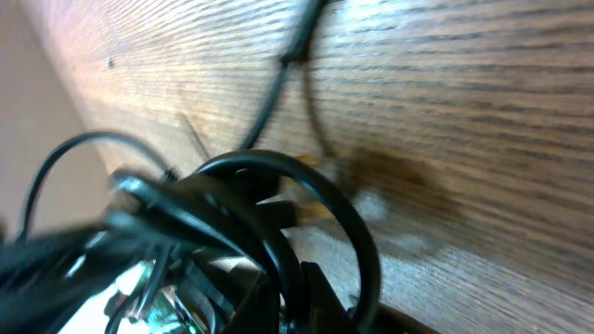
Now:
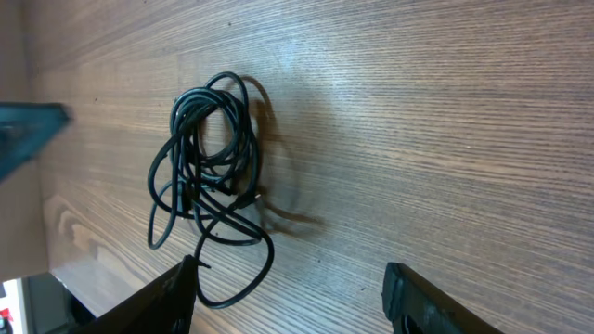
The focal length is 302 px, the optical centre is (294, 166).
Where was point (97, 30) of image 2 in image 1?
out of view
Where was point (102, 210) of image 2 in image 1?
hidden
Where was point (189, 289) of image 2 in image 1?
on the gripper
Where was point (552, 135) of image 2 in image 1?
out of view
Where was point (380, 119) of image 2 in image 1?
[350, 75]
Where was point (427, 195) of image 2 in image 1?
[493, 282]
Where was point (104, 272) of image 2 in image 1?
hidden
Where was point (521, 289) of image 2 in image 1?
out of view
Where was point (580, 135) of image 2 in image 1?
out of view
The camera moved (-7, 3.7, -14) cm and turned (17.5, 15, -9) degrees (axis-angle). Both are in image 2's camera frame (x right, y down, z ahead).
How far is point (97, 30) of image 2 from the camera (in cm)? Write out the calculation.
Match in image 1: out of view, so can't triangulate
Depth ≈ 48.1 cm
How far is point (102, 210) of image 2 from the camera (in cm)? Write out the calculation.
Match in image 1: hidden, so can't triangulate
Depth ≈ 54.9 cm
